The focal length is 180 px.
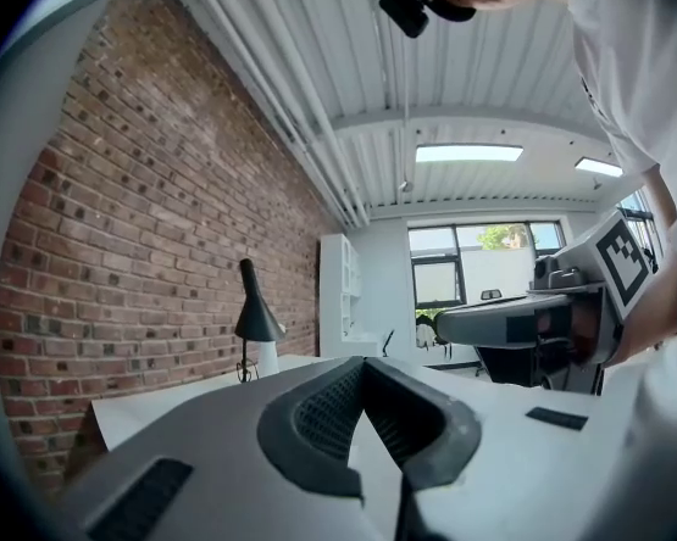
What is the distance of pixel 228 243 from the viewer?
986mm

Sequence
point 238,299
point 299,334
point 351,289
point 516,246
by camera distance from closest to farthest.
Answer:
point 238,299 → point 299,334 → point 351,289 → point 516,246

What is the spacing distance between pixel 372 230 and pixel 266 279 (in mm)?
2500

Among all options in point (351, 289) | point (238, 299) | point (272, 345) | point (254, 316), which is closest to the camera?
point (254, 316)

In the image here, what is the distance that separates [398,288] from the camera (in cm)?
299.0

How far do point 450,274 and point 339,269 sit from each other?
2.382 m

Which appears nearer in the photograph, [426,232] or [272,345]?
[272,345]

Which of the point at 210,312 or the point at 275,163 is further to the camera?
the point at 275,163

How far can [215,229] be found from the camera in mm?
896

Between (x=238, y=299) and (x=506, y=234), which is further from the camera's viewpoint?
(x=506, y=234)

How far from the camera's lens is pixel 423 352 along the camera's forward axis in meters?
2.652

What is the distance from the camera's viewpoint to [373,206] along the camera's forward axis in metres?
3.402

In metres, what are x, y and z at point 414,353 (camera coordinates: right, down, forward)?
(1.179, 1.350, 2.658)

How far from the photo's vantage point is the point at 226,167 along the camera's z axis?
93.9 cm

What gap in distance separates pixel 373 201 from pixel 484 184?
201.4cm

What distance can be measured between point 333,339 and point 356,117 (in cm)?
230.6

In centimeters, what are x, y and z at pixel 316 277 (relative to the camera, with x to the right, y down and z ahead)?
(-25.0, 7.6, 210.0)

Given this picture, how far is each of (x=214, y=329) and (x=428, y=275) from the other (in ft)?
10.992

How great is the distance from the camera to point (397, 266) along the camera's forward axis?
10.144ft

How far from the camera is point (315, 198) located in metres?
2.228

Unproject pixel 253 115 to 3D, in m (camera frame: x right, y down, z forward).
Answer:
(-0.669, -1.144, 1.089)

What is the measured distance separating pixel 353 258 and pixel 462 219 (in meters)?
2.409

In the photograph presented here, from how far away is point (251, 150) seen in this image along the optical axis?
1132mm
